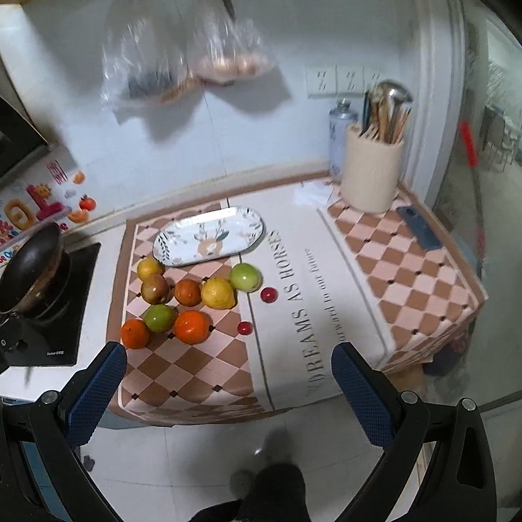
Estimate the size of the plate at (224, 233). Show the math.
Physical size ≈ 28.0 cm
Edge pixels: (153, 249), (263, 223)
Size in the image = √((263 − 153)² + (249 − 223)²) = 113 px
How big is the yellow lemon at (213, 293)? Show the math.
Physical size ≈ 6.2 cm
Edge pixels: (201, 293), (234, 293)
Size in the image = 234 − 201 = 33 px
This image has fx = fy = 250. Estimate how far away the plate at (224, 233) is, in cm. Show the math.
Depth = focal length × physical size / size in the image = 250 × 28.0 / 113 = 61.9 cm
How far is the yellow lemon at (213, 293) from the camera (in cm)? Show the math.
Depth = focal length × physical size / size in the image = 250 × 6.2 / 33 = 47.0 cm
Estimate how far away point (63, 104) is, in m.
0.416
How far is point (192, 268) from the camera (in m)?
0.577
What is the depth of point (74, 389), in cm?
7.2
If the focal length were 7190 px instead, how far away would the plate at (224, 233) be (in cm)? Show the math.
Depth = focal length × physical size / size in the image = 7190 × 28.0 / 113 = 1781.6 cm
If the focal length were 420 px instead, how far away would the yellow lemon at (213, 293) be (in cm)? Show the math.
Depth = focal length × physical size / size in the image = 420 × 6.2 / 33 = 78.9 cm
